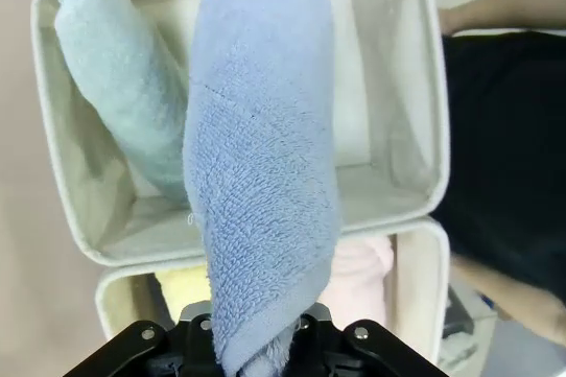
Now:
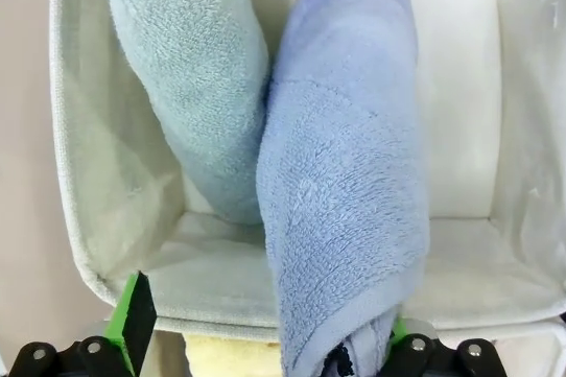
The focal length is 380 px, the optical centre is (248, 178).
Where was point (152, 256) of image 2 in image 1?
[121, 231]
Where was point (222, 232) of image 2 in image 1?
[169, 207]
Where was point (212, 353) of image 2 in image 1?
[182, 281]
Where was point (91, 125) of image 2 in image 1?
[69, 138]
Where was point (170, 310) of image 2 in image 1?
[145, 258]
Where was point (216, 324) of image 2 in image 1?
[182, 259]
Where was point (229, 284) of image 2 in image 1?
[184, 234]
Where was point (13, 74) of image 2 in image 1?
out of view
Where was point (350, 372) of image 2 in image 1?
on the gripper
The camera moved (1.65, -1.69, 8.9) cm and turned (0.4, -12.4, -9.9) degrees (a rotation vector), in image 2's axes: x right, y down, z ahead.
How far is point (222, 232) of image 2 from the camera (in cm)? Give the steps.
In image 1: (169, 207)
Lens distortion: small
Without the rotation = (169, 207) rotated by (-0.4, 12.4, 9.9) degrees = (248, 202)
Parallax in y = 202 − 232 = -30 px
Pixels from centre = 202 − 178 = 24 px
Depth = (focal length × move down − pixels from centre × move ahead) / parallax = (380 × (-1.69) − 24 × 8.9) / (-30) = (-642.2 − 213.6) / (-30) = -855.8 / (-30) = 28.5 cm
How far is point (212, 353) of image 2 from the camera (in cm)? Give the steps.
In image 1: (182, 281)
Lens distortion: too large to triangulate
Depth ≈ 18.8 cm
